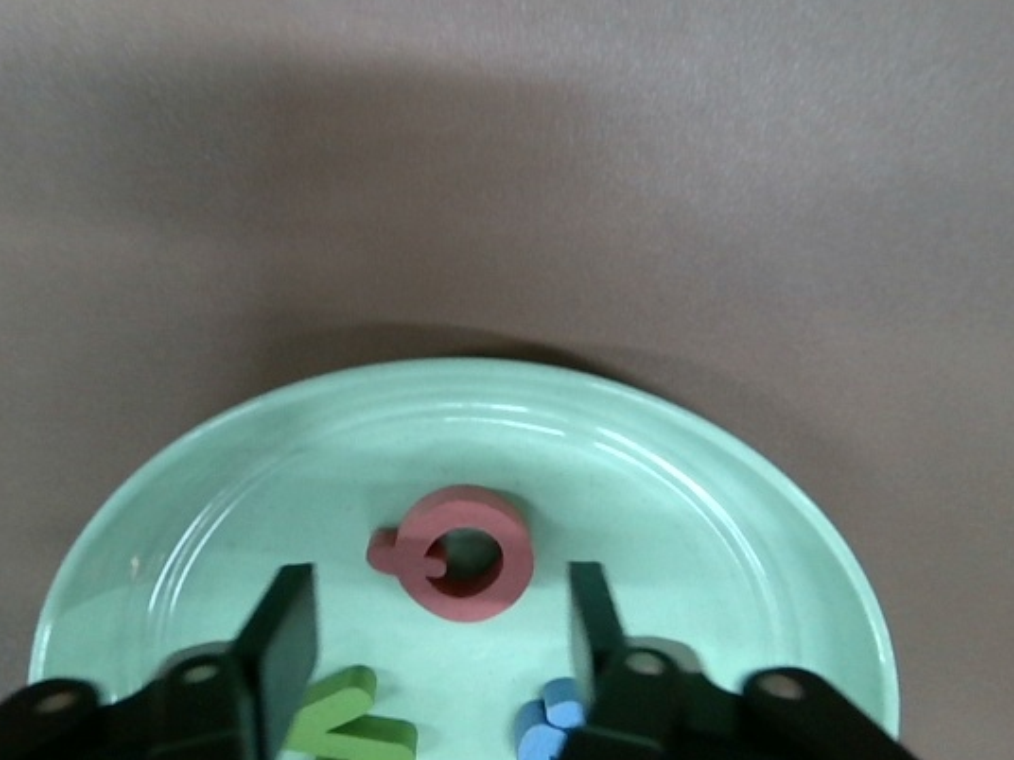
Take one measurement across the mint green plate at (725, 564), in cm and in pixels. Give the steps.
Actual size ≈ 16.8 cm
Edge pixels: (61, 570), (859, 570)
Apparent size = 859 - 61 = 798 px
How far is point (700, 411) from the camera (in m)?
0.170
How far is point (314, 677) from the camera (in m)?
0.190
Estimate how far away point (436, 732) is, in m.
0.195
